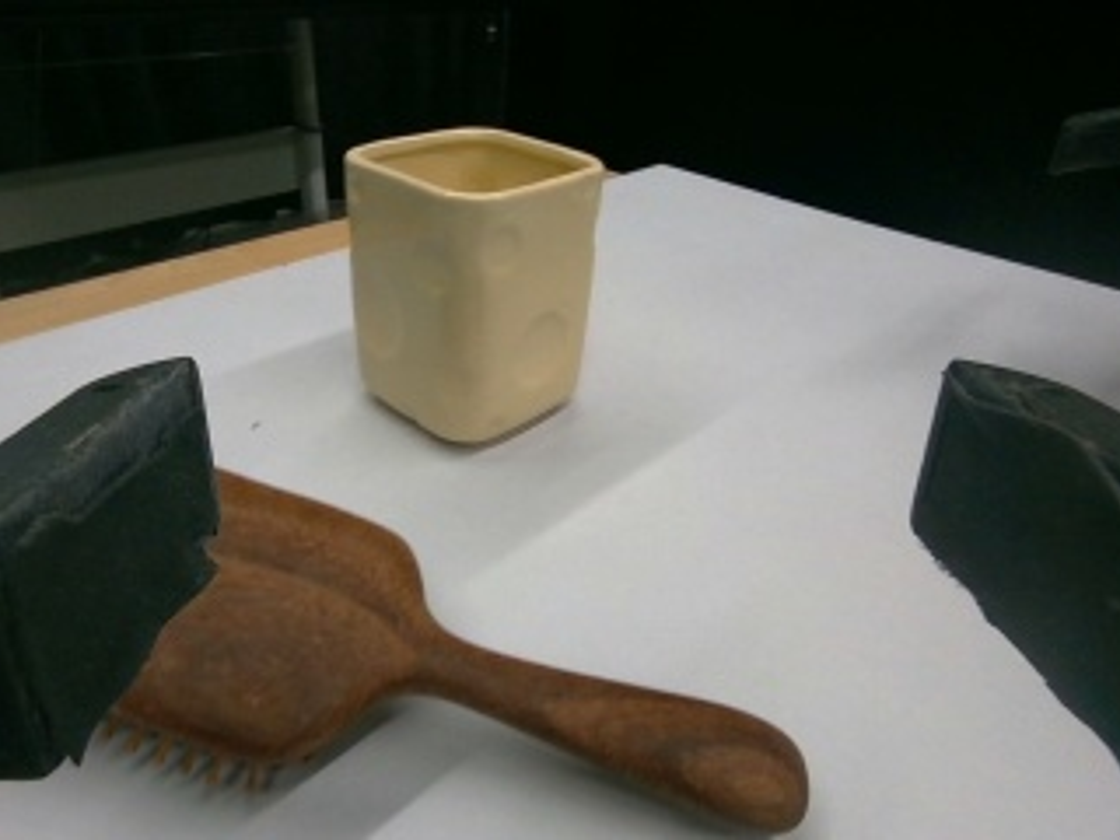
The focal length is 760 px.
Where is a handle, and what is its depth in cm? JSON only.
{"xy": [691, 747], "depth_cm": 18.6}
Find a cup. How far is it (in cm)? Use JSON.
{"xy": [470, 201], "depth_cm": 25.9}
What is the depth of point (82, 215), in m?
1.503
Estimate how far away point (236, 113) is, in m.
1.758
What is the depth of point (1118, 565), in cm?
6.6
